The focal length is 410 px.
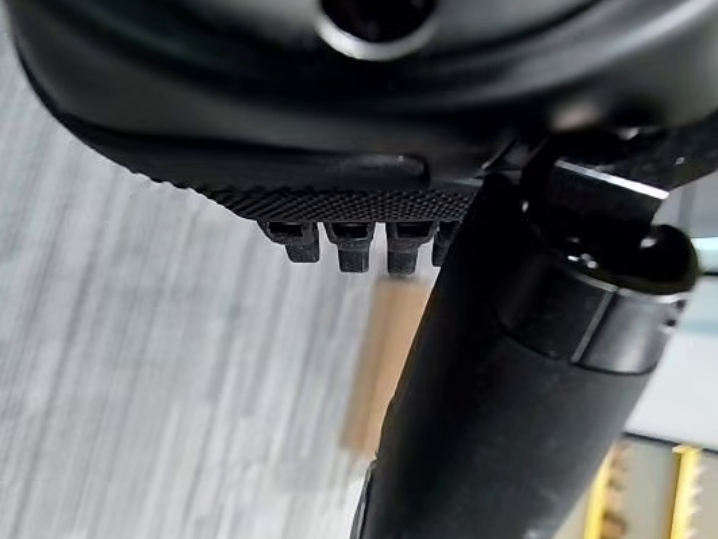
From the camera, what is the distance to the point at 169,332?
0.72m

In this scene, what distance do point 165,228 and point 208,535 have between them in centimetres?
60.8

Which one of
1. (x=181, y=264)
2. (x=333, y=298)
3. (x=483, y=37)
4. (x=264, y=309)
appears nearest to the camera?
(x=483, y=37)

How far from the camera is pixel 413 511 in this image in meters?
0.07

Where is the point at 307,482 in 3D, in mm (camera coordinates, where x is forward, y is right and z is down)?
(1021, -130, 547)

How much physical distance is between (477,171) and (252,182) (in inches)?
1.40

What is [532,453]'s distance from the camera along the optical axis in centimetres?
6.1

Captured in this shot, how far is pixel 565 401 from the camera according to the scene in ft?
0.19

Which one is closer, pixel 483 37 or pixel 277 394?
pixel 483 37

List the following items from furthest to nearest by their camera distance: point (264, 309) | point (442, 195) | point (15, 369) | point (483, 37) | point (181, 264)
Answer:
point (264, 309) → point (181, 264) → point (15, 369) → point (442, 195) → point (483, 37)

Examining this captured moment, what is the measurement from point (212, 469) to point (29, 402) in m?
0.35

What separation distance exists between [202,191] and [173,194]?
2.313 ft

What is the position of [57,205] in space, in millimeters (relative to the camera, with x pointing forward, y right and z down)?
(593, -404, -84)

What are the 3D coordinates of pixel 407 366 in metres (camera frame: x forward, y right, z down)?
(0.074, 0.009, 0.018)

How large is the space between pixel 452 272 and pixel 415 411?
0.03m

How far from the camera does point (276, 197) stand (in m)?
0.09

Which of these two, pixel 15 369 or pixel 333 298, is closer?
pixel 15 369

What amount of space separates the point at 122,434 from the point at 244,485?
305 mm

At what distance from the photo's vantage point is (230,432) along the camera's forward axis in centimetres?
83.3

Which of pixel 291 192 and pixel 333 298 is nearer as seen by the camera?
pixel 291 192

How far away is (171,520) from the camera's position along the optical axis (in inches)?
29.41

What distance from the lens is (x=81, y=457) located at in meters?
0.63

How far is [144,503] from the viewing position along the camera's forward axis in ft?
2.32
